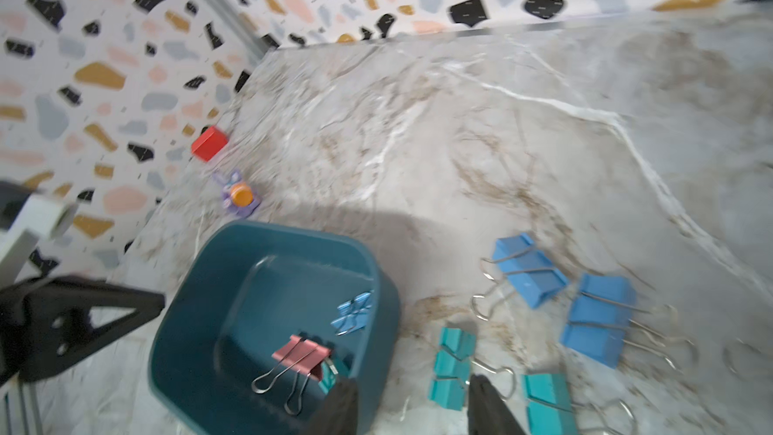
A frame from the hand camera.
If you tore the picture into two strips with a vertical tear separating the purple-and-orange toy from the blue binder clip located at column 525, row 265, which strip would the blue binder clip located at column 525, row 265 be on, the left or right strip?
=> Right.
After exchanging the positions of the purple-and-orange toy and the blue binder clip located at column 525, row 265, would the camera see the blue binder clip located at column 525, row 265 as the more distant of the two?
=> Yes.
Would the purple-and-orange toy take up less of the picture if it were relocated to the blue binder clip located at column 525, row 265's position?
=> No.
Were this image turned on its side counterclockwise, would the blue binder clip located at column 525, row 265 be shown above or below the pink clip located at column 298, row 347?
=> Above.
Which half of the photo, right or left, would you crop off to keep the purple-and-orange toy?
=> Right.
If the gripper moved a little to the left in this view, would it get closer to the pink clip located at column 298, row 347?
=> Yes.
